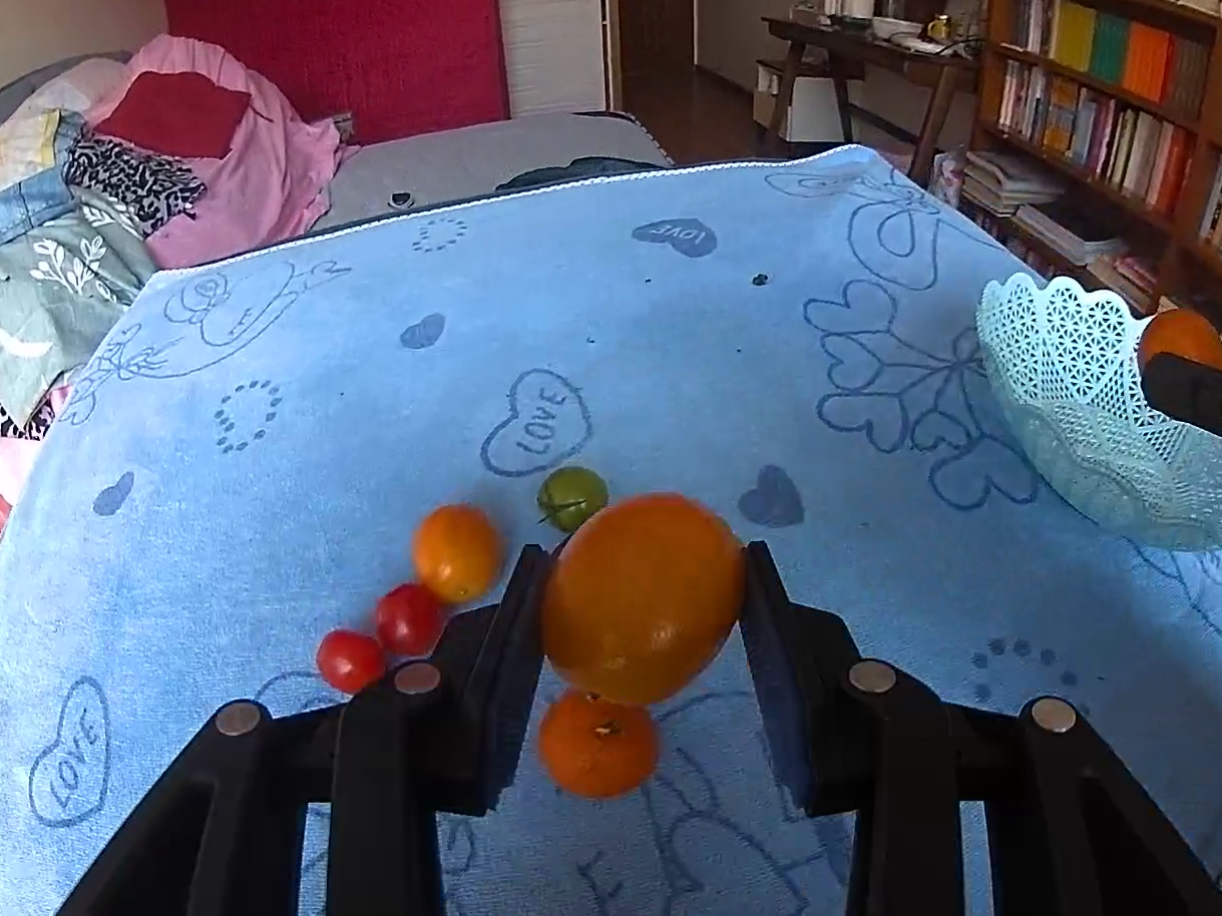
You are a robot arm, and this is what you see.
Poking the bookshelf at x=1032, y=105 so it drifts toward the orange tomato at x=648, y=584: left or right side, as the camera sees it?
right
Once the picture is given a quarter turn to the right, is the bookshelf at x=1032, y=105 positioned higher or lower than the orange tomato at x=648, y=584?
lower
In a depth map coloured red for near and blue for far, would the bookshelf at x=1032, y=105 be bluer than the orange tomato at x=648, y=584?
yes
